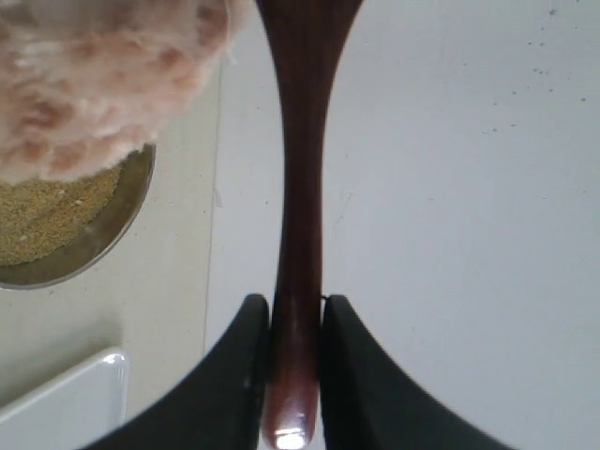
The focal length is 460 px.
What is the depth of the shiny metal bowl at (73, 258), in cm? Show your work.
True span ≈ 10.5 cm
Edges: (19, 289), (151, 176)
Span in the image = √((151 - 19)² + (289 - 176)²) = 174 px
Depth = focal length × true span / span in the image = 460 × 10.5 / 174 = 27.8 cm
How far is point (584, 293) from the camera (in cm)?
37.0
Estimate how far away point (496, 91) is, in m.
0.364
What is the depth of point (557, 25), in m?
0.335
